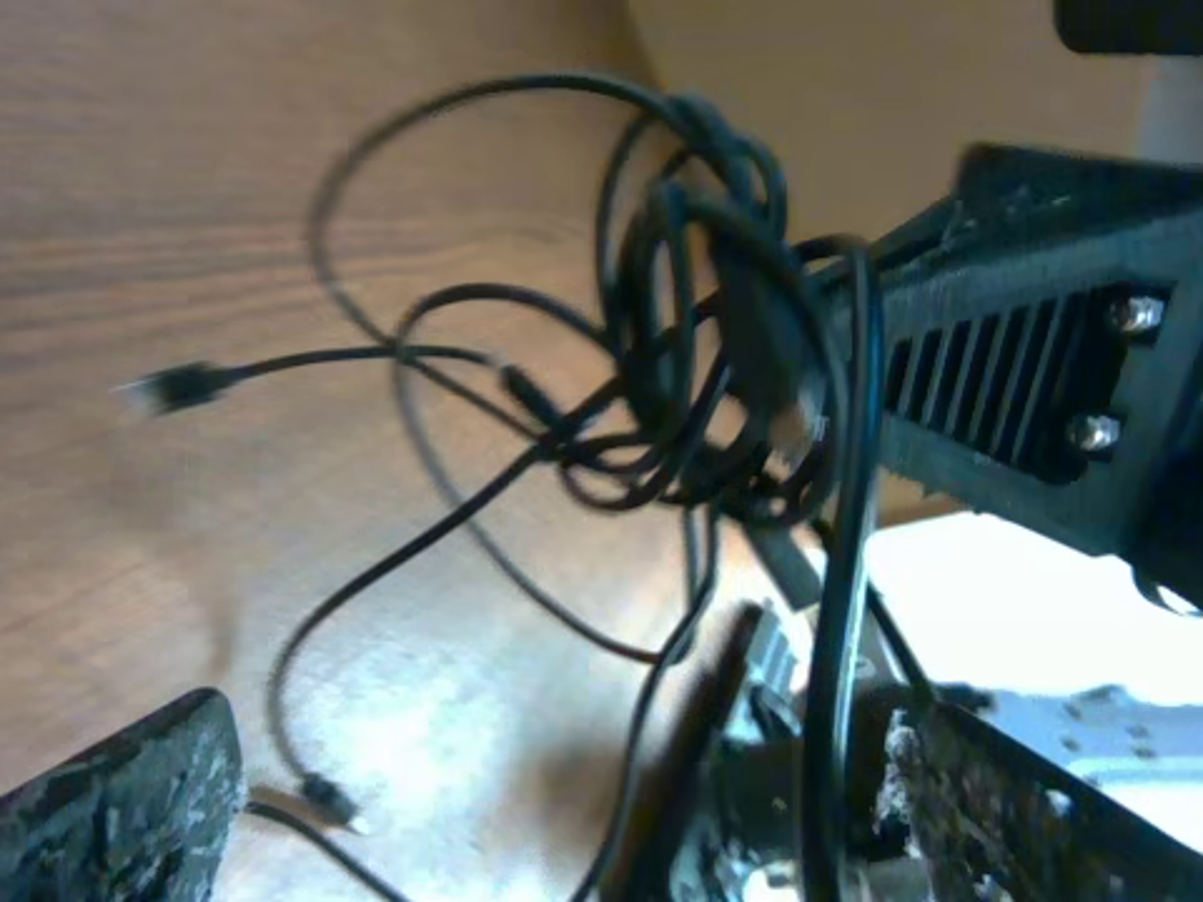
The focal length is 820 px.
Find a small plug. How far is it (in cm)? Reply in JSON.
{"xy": [184, 387], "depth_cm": 28.3}
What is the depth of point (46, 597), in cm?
22.6
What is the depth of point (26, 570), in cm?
22.4
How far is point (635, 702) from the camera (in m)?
0.471
